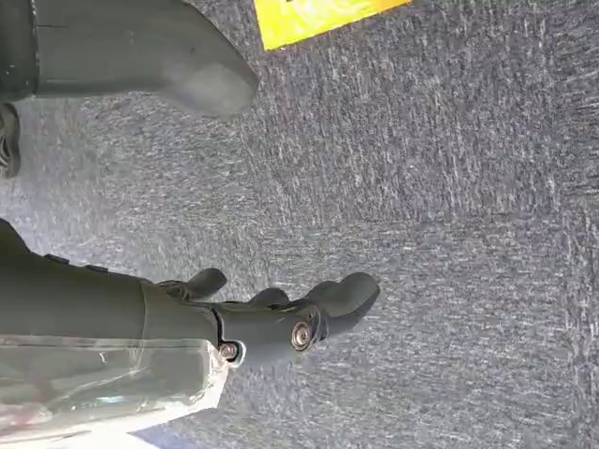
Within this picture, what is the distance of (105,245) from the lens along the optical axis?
46.78 inches

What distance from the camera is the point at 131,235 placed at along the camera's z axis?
110.5 centimetres

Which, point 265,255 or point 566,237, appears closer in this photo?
point 566,237

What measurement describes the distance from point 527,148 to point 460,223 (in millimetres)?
138

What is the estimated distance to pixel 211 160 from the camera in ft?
2.802

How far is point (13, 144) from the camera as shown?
1273 millimetres

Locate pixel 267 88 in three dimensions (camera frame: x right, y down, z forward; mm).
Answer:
(-59, -245, 727)

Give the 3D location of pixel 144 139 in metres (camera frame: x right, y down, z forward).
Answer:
(-0.371, -0.203, 0.941)

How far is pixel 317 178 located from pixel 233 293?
1.278ft

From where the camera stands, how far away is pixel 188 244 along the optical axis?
39.08 inches

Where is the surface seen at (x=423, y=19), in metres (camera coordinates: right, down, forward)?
(0.168, -0.281, 0.568)

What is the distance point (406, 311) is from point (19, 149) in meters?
1.319

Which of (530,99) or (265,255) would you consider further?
(265,255)

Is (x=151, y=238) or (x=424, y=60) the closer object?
(x=424, y=60)

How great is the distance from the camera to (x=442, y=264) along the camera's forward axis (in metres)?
0.678

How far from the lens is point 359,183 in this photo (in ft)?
2.299

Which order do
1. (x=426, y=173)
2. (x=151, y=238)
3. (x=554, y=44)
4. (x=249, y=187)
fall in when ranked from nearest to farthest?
(x=554, y=44) → (x=426, y=173) → (x=249, y=187) → (x=151, y=238)

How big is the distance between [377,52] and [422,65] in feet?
0.227

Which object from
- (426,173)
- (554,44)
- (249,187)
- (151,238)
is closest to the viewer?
(554,44)

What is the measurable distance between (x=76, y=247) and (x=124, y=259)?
264mm

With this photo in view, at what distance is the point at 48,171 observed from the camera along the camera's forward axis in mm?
1229

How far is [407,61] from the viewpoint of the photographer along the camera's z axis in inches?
23.46

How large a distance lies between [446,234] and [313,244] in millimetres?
249
